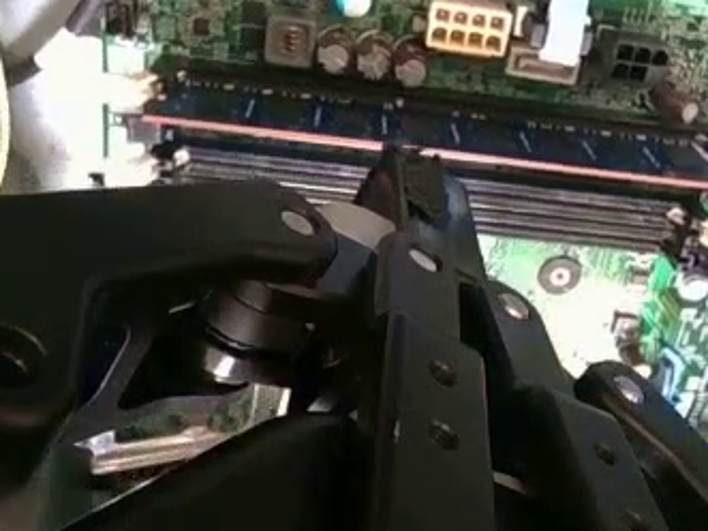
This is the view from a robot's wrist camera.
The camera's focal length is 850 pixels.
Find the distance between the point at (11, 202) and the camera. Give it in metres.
0.086 m
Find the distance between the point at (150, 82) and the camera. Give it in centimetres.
19.4 cm
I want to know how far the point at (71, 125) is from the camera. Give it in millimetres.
224 mm
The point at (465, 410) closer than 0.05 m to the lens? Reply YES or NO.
NO
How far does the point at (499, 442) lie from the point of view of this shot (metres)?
0.102 m
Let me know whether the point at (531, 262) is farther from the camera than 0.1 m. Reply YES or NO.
YES
